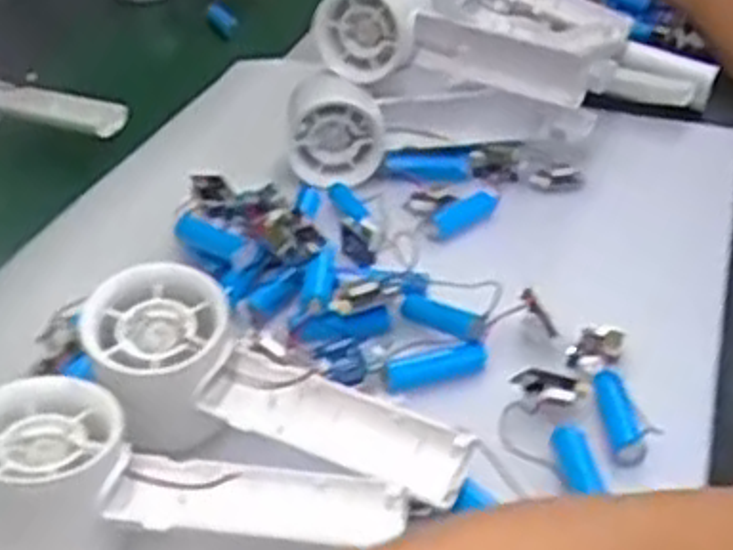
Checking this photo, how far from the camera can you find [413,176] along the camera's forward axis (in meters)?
0.686

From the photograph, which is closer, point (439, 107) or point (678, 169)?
point (439, 107)

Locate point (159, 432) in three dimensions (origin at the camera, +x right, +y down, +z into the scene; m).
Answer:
(-0.084, 0.064, 0.458)

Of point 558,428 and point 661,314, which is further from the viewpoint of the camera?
point 661,314

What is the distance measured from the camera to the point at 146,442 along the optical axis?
46.1cm

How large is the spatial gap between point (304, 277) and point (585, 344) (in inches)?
5.34

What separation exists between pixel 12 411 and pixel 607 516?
0.733 ft

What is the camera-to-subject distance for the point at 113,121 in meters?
0.725

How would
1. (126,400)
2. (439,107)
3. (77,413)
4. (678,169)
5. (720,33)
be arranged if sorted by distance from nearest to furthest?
(77,413) < (126,400) < (439,107) < (678,169) < (720,33)

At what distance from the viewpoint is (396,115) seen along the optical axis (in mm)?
695

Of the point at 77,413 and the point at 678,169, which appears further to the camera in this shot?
the point at 678,169

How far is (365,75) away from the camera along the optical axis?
686 mm

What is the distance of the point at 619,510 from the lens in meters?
0.302

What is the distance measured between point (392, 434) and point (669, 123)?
1.377 feet

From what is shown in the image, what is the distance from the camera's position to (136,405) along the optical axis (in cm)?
45.7

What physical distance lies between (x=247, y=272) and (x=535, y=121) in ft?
0.721

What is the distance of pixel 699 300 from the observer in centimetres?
73.9

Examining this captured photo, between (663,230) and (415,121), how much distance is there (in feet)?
0.603

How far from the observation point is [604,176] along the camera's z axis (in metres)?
0.759

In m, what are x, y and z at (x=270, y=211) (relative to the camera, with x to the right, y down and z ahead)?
(-0.049, -0.032, 0.568)

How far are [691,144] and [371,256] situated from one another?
29.2 centimetres

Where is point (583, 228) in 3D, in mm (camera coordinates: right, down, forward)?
(141, -31, 746)

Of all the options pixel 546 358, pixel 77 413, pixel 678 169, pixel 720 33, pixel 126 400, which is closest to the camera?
pixel 77 413
